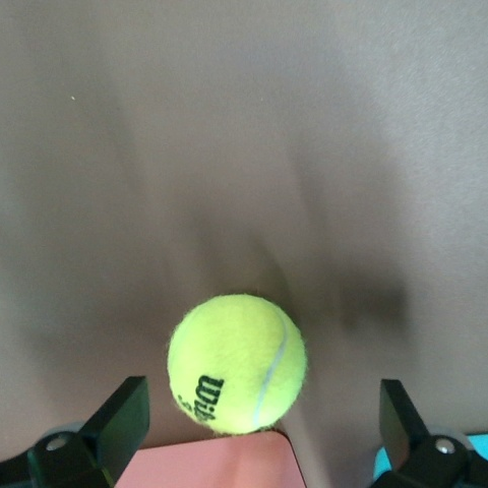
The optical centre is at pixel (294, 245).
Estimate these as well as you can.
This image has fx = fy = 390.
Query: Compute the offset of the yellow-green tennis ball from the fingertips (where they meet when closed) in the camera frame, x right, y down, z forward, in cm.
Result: -1.3, -1.1, 0.3
